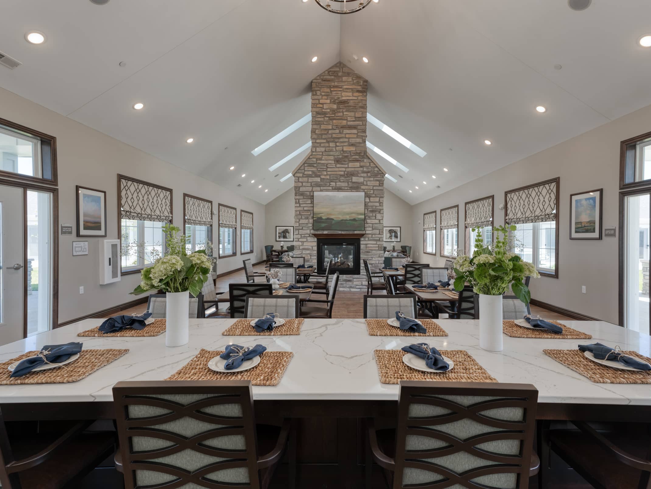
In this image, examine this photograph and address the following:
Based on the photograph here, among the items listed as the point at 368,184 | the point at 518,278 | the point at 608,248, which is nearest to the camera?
the point at 518,278

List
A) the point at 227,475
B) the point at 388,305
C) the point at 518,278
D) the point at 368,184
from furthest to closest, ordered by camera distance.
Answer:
1. the point at 368,184
2. the point at 388,305
3. the point at 518,278
4. the point at 227,475

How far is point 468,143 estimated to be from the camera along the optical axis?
6.75 metres

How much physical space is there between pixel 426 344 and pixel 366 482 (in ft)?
1.92

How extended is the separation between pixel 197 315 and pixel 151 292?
4.51 metres

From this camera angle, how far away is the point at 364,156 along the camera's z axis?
8.01m

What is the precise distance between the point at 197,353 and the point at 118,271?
4941 mm

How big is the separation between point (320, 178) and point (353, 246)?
1.94 metres

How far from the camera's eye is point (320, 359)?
4.52 feet

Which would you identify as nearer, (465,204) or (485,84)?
(485,84)

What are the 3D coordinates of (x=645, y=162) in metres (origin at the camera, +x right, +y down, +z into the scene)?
(3.88, -0.99, 3.68)

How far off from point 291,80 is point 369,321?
6450 millimetres

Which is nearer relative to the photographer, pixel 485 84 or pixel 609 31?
pixel 609 31

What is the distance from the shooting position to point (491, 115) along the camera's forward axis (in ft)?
17.4

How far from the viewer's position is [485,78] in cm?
460

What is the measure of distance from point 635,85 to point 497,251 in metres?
3.72

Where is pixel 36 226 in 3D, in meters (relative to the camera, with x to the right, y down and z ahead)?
(-3.60, -0.23, 4.20)

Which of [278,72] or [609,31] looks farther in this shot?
[278,72]

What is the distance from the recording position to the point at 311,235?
27.2 ft

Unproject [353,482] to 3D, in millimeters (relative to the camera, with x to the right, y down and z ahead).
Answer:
(132, 1077, 1444)

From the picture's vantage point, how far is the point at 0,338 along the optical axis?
3.70 meters

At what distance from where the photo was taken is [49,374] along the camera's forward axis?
1.28 meters

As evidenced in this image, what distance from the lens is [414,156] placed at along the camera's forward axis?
31.0 ft
